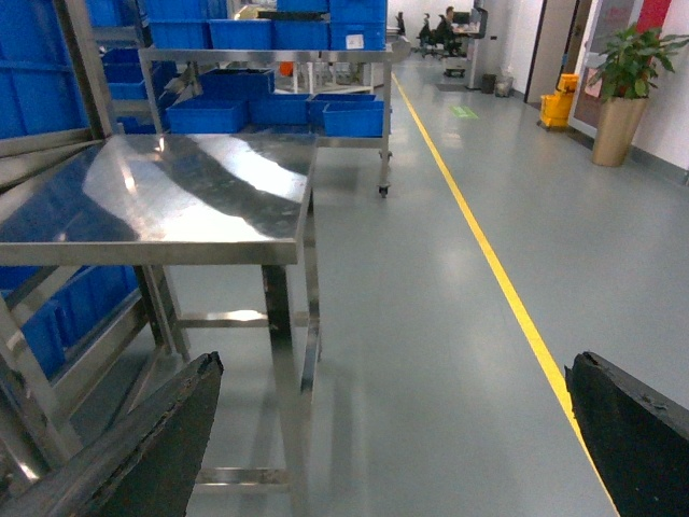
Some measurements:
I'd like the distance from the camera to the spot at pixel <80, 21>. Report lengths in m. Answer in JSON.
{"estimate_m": 1.001}

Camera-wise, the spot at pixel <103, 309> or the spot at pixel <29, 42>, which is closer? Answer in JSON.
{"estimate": "spot at pixel <29, 42>"}

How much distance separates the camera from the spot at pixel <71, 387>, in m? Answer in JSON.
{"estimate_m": 1.067}

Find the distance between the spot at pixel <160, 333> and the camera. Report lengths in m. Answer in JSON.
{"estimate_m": 1.458}

